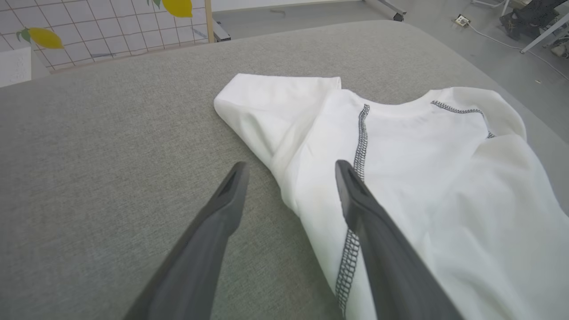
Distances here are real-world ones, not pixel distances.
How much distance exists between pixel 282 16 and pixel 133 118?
3.828ft

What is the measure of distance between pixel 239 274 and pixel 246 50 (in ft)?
0.83

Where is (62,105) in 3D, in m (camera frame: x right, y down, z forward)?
(-0.187, -0.038, 0.180)

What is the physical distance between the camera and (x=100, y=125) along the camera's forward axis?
17.5cm

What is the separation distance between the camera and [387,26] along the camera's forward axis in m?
0.44

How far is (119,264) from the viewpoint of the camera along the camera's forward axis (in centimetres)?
12.5

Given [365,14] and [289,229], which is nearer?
[289,229]

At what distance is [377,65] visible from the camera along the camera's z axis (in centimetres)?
32.1

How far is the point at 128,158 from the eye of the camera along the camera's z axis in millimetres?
163

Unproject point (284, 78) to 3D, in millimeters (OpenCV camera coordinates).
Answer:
(3, -83, 249)

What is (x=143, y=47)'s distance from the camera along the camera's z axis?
27.17 inches

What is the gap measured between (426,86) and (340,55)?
0.442ft

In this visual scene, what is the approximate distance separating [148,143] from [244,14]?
1110mm

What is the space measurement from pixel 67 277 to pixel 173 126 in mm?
120

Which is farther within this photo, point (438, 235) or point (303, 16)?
point (303, 16)

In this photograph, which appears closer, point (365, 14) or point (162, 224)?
point (162, 224)

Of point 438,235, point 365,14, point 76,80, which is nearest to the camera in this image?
point 438,235

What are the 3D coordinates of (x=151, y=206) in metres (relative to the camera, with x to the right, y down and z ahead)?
(-0.088, 0.037, 0.147)

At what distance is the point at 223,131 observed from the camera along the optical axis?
19.4 cm

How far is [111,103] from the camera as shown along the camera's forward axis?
0.19m

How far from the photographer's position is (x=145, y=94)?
0.20m

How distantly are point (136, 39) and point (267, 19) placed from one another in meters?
0.64

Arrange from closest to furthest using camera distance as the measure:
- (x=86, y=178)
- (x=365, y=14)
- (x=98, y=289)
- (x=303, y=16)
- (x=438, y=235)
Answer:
(x=98, y=289) < (x=86, y=178) < (x=438, y=235) < (x=303, y=16) < (x=365, y=14)
